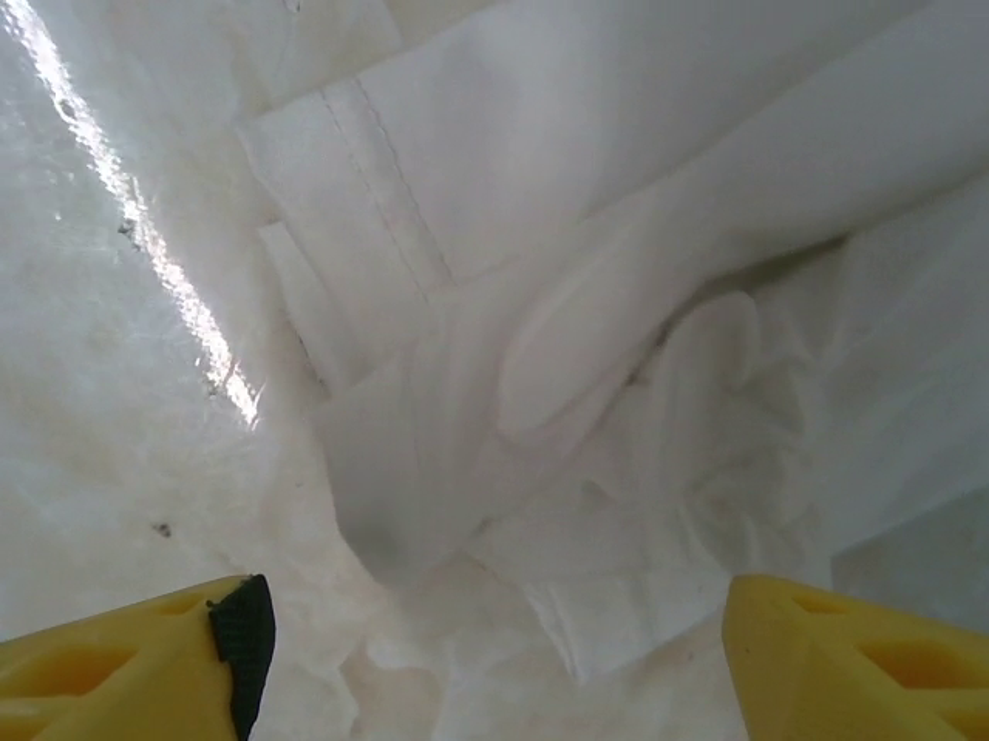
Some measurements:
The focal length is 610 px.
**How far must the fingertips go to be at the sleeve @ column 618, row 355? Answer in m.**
0.058

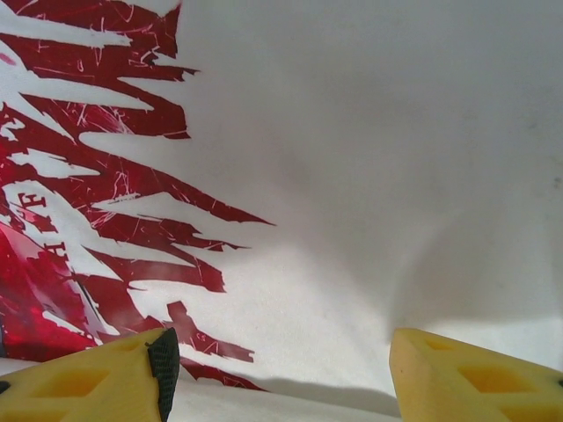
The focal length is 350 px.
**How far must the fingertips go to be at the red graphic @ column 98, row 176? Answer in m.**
0.078

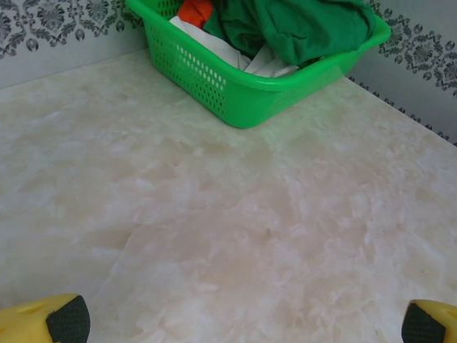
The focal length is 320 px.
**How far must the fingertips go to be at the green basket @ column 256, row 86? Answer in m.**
0.276

